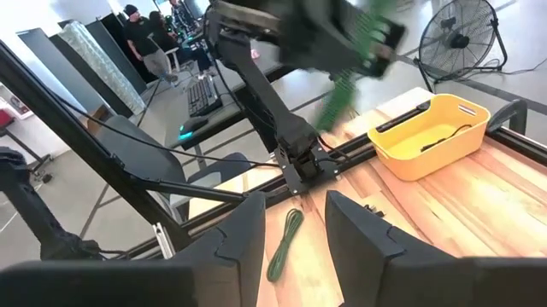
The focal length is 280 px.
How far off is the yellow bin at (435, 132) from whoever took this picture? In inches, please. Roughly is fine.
25
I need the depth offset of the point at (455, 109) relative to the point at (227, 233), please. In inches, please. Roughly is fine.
21
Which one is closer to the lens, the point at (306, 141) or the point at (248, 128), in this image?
point at (306, 141)
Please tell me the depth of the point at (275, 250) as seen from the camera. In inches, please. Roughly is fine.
23
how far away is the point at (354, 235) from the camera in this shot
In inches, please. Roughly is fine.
3
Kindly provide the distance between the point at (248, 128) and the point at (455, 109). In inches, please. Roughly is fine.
96
